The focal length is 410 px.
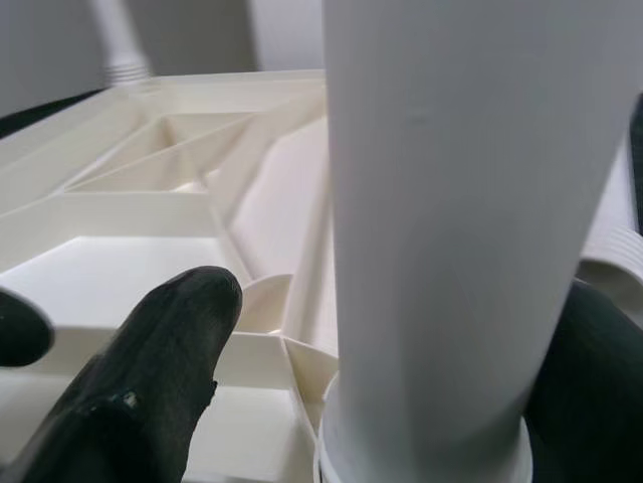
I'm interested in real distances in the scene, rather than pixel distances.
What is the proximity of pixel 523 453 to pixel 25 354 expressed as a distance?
0.127m

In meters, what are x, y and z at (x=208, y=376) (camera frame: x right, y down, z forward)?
(-0.021, 0.026, 0.075)

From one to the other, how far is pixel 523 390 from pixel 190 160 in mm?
329

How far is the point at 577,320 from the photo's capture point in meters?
0.066

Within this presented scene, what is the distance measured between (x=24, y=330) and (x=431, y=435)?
0.360 feet

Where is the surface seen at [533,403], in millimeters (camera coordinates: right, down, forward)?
(36, 28, 68)

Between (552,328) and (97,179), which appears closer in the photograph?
(552,328)

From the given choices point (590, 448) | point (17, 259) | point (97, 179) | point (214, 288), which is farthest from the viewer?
point (97, 179)

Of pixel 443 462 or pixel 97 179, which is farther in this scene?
pixel 97 179

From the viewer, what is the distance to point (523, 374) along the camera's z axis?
62mm

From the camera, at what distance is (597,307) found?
0.067 meters

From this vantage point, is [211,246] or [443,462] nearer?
[443,462]

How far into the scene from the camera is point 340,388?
0.234 ft

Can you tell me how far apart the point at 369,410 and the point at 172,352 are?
3.3 centimetres

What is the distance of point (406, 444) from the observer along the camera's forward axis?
0.209 ft

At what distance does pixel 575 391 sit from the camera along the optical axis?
6.3 cm

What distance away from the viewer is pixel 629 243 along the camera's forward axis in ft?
0.543

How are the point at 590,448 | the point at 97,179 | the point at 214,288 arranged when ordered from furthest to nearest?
1. the point at 97,179
2. the point at 214,288
3. the point at 590,448

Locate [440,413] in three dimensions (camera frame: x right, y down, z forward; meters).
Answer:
(0.017, 0.026, 0.060)

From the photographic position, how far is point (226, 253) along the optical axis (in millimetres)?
225

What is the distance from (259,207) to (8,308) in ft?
0.590

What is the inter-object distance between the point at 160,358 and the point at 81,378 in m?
0.011

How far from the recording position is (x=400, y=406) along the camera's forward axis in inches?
2.39
